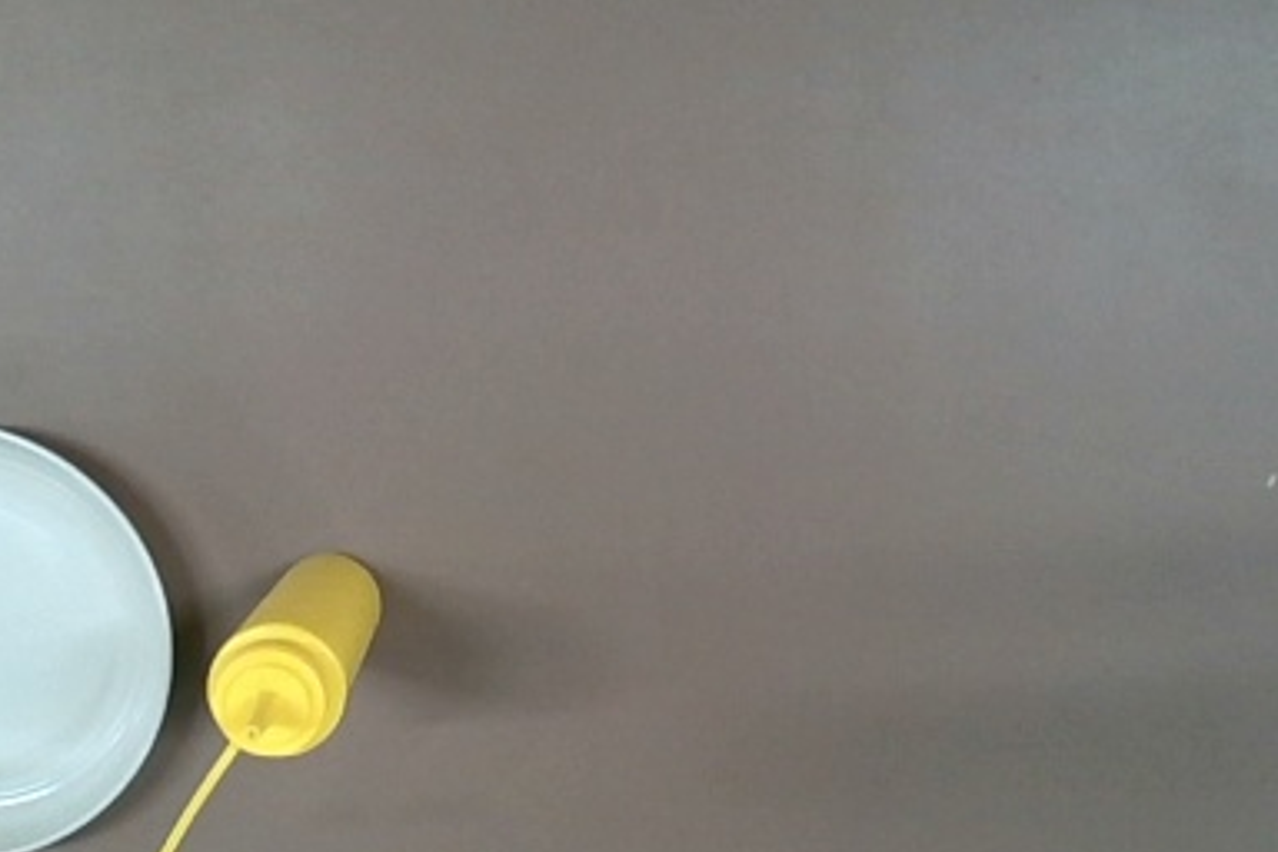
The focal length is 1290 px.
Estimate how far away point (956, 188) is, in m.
0.557
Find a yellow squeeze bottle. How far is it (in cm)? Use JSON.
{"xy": [287, 667], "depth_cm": 43.5}
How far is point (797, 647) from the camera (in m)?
0.581
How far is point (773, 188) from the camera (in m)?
0.558
